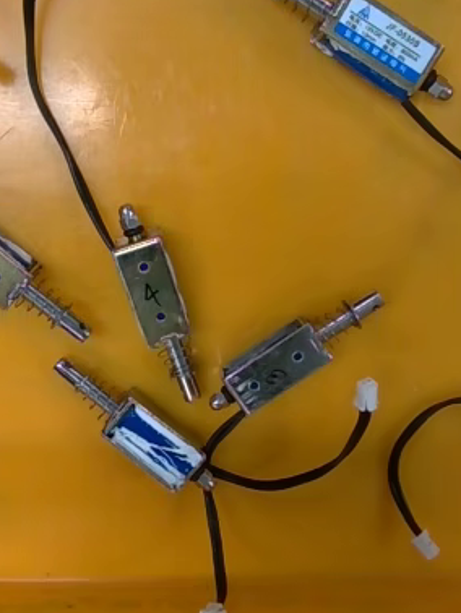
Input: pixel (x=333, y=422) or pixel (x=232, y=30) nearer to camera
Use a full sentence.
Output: Of pixel (x=333, y=422) and pixel (x=232, y=30), the shallower in depth is pixel (x=232, y=30).
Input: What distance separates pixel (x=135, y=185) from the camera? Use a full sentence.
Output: The range from the camera to pixel (x=135, y=185) is 18.4 cm.
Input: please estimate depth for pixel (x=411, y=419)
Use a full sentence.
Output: The photo places pixel (x=411, y=419) at a depth of 20.7 cm.
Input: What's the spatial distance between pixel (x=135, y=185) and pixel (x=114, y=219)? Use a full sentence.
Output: The distance from pixel (x=135, y=185) to pixel (x=114, y=219) is 1.2 cm.
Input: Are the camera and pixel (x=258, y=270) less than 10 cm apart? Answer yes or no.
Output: no
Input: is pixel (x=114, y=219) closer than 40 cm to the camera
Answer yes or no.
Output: yes
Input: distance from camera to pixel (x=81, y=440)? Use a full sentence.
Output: In this image, the depth of pixel (x=81, y=440) is roughly 20.0 cm.
